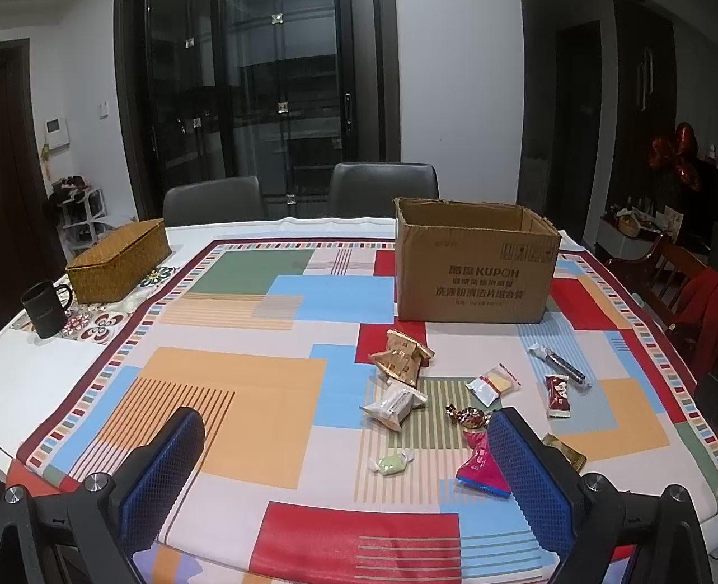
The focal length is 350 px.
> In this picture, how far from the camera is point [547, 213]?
132.8 in
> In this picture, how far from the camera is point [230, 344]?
18.6 in
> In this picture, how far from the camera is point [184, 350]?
18.1 in
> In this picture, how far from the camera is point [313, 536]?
9.3 in
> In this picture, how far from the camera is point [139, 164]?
65.9 in
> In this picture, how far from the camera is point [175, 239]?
35.2 in
